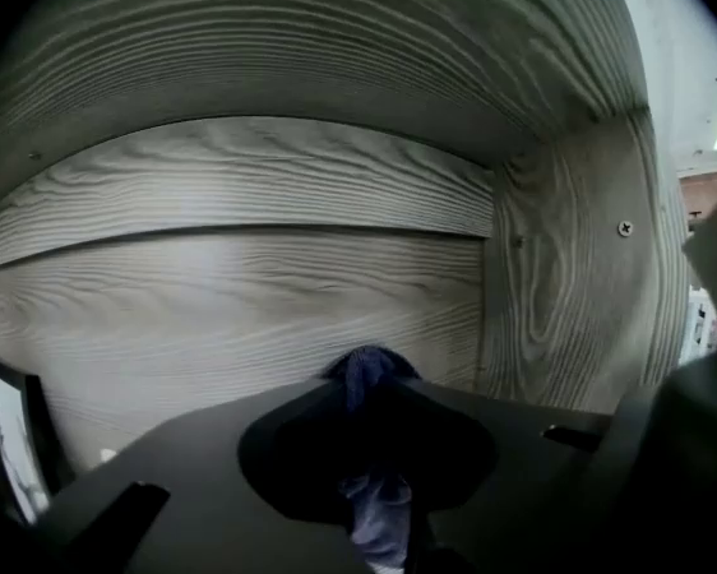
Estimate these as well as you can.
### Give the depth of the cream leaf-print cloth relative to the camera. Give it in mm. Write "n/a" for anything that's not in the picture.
n/a

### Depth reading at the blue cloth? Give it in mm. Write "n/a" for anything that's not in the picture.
Its depth is about 101 mm.

